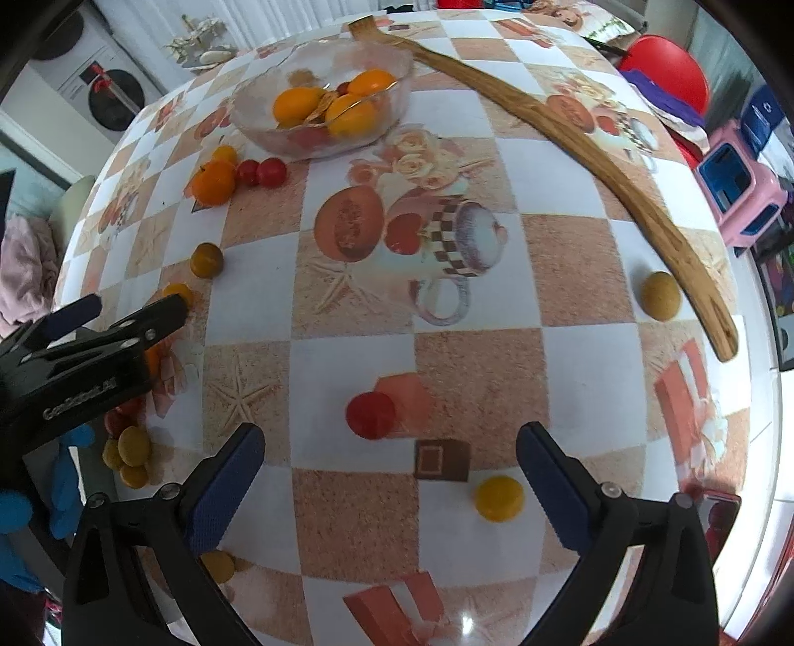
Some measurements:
[request] Which has the lower depth value, the red tomato at pixel (371, 415) or the yellow fruit at pixel (499, 497)? Reply in plain English.
[reply] It's the yellow fruit.
[request] What's the camera depth reading for the long wooden stick at pixel (571, 149)? Reply in plain English.
[reply] Somewhere near 14.6 cm.
[request] The red tomato at pixel (371, 415) width? Reply in plain English.
[reply] About 2.4 cm across.
